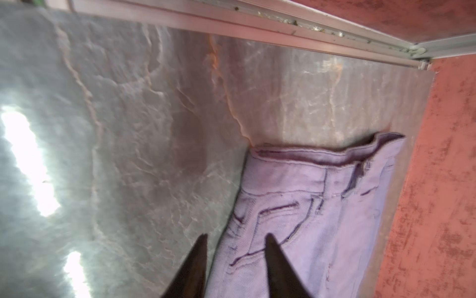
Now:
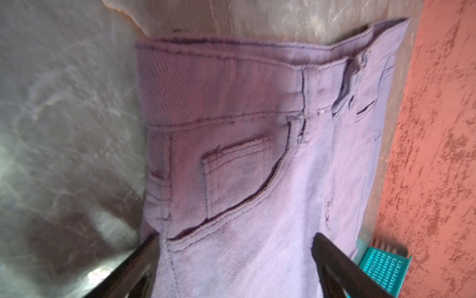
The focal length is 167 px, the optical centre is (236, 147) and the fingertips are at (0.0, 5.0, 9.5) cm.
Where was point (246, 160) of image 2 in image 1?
[281, 219]
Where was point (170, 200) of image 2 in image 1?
[240, 237]
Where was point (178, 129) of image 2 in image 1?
[257, 197]
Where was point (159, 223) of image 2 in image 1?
[228, 250]
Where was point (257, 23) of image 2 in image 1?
[304, 137]
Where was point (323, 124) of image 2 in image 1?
[334, 204]
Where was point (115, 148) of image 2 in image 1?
[222, 200]
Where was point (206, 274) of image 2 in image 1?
[236, 294]
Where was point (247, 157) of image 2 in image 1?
[282, 217]
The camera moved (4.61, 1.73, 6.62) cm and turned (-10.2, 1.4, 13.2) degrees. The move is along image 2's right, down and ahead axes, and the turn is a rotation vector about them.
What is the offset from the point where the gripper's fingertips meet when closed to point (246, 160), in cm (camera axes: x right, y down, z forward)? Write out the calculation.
Match in image 1: (281, 219)
Lens distortion: small
Corrected for the turn = (281, 219) rotated by (10.2, -1.4, -13.2) degrees = (286, 175)
Shift in x = 286 - 246 = 40 px
Pixels from centre = 286 - 236 = 50 px
Depth = (focal length × move right - pixels from centre × move ahead) / shift = (167 × 4.61 - 50 × 6.62) / 40 = (769.87 - 331) / 40 = 438.87 / 40 = 11.0 cm
Right of the camera = (x - centre x) × depth / focal length = (246 - 236) × 11.0 / 167 = 0.7 cm
Down from the camera = (y - centre y) × depth / focal length = (160 - 147) × 11.0 / 167 = 0.9 cm
Offset = (right, down, depth) - fingertips = (0.7, 0.9, 11.0) - (0.0, 5.0, 9.5) = (0.7, -4.1, 1.5) cm
Would the fingertips close on that exact spot? no
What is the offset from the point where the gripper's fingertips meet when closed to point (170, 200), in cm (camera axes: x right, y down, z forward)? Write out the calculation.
Match in image 1: (240, 237)
Lens distortion: small
Corrected for the turn = (240, 237) rotated by (10.2, -1.4, -13.2) degrees = (251, 199)
Shift in x = 251 - 170 = 81 px
Pixels from centre = 251 - 236 = 15 px
Depth = (focal length × move right - pixels from centre × move ahead) / shift = (167 × 4.61 - 15 × 6.62) / 81 = (769.87 - 99.3) / 81 = 670.57 / 81 = 8.3 cm
Right of the camera ≈ -3.3 cm
Down from the camera ≈ 2.4 cm
Offset = (right, down, depth) - fingertips = (-3.3, 2.4, 8.3) - (0.0, 5.0, 9.5) = (-3.3, -2.6, -1.2) cm
Would the fingertips close on that exact spot? no
